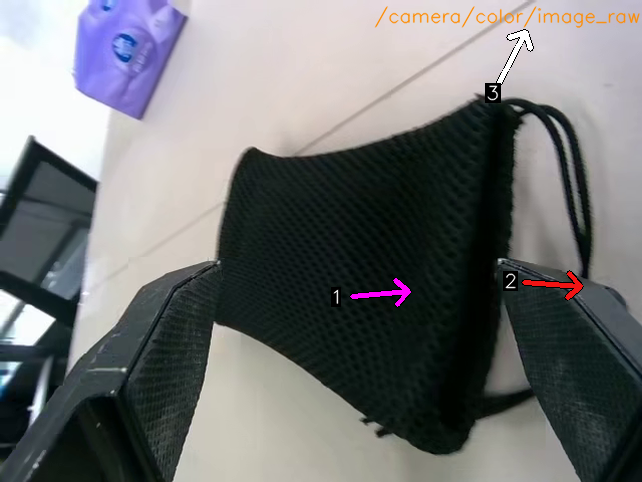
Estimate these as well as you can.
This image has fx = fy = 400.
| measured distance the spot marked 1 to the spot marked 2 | 6.6cm |
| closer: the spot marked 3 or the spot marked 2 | The spot marked 2 |
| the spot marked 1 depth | 13.7cm |
